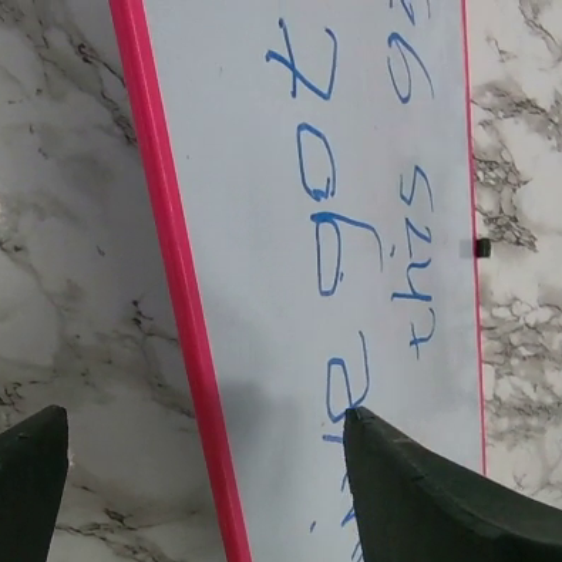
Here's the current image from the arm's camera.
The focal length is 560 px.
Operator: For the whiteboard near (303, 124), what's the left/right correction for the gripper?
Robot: right by 30 mm
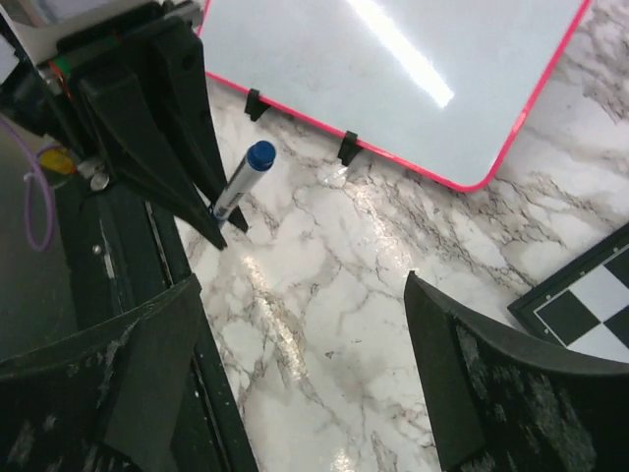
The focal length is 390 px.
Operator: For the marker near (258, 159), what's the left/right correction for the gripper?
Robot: left by 15 mm
